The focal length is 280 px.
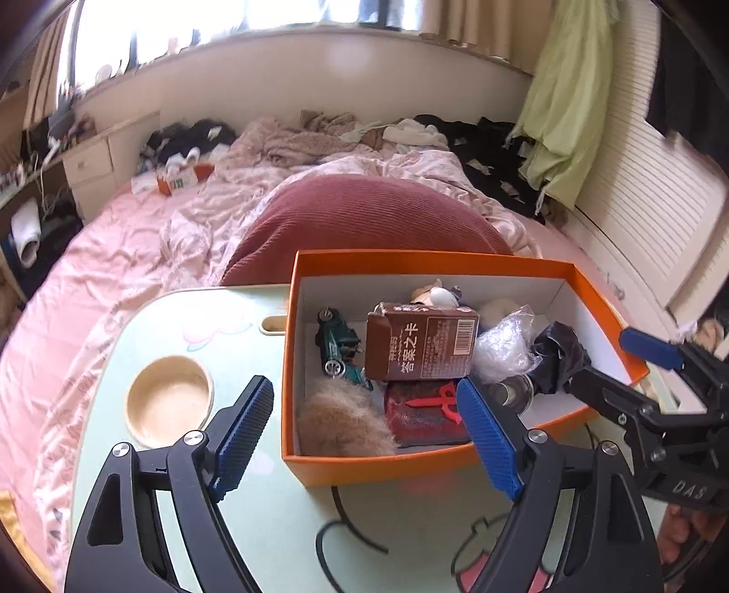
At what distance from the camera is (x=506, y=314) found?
0.666ft

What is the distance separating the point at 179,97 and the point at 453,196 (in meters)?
1.341

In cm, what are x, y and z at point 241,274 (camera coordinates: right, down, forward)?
(-11.3, -2.9, 24.5)

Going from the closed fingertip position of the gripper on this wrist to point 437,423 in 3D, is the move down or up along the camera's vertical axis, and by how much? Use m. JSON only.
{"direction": "down", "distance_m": 0.030}

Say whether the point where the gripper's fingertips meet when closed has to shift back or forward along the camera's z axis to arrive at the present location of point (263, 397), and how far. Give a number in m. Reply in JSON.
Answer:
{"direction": "back", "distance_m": 0.033}

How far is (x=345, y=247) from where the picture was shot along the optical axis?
0.243 m

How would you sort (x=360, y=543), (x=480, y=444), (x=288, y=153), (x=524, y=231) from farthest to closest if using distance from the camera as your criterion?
(x=288, y=153) > (x=524, y=231) > (x=360, y=543) > (x=480, y=444)

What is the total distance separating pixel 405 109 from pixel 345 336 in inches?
49.07

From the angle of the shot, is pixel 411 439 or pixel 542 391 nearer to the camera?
pixel 411 439

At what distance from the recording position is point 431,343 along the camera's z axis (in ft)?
0.488

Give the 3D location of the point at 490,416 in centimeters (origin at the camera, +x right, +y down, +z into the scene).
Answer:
(4.2, 3.6, 7.9)

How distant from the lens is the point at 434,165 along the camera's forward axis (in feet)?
2.090

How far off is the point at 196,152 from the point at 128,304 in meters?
0.759

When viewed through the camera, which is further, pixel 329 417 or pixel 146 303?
pixel 146 303

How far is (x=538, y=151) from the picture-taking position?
0.760 meters

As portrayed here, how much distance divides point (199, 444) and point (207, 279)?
47.0 centimetres

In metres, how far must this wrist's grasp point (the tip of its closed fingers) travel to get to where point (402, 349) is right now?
0.030

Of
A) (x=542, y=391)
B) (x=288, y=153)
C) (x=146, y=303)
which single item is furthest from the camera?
(x=288, y=153)

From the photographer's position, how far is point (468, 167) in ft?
3.219

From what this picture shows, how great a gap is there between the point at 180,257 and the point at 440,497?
55.4cm

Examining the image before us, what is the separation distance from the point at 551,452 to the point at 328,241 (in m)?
0.225

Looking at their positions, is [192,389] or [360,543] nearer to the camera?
[360,543]

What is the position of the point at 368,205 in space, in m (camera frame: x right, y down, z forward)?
(0.006, -0.096, 0.259)

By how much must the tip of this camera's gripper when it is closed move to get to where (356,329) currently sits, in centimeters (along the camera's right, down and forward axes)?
(-0.4, -1.7, 7.1)

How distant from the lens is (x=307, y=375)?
16.6 centimetres

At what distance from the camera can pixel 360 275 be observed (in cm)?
18.8

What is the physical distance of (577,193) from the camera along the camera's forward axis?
70.0cm
